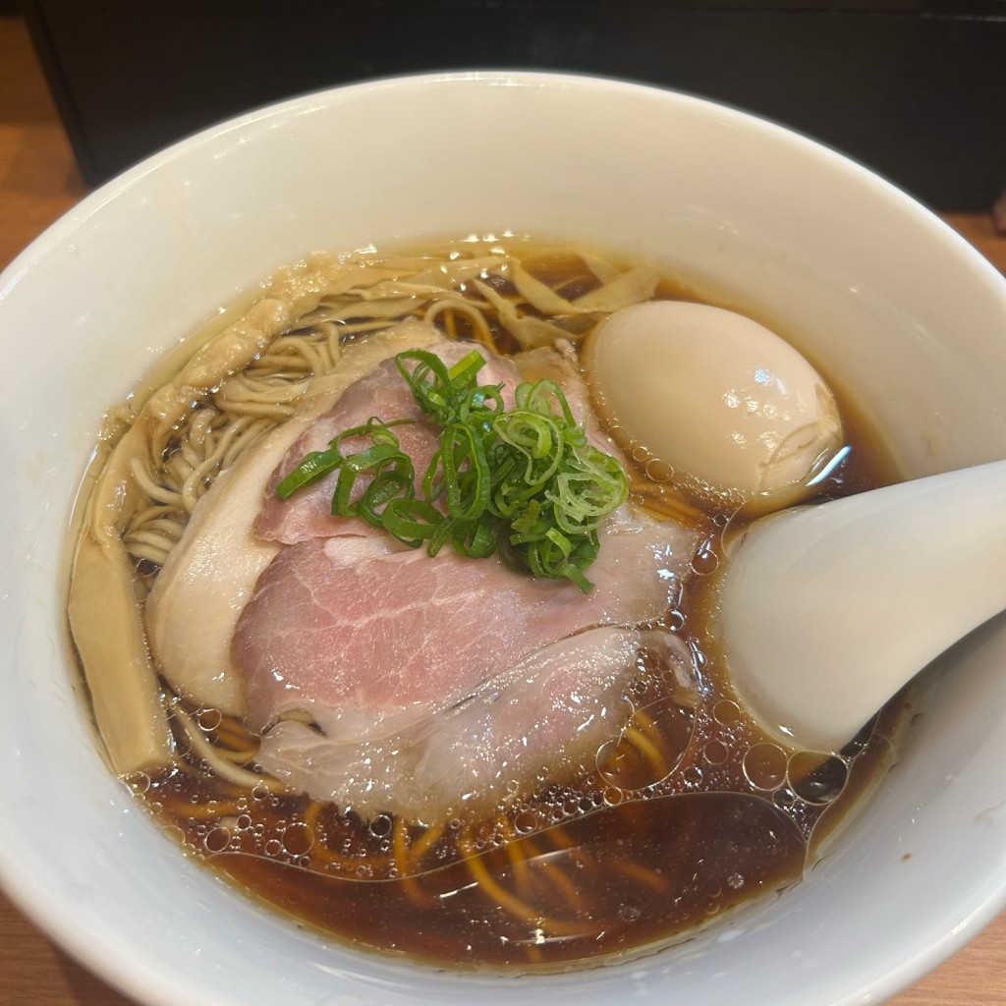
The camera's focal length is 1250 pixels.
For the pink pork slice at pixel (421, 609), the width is 3.4 inches.
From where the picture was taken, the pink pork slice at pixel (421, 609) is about 10.4 inches away.
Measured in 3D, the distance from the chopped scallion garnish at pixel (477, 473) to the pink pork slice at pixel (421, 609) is 1.2 inches.
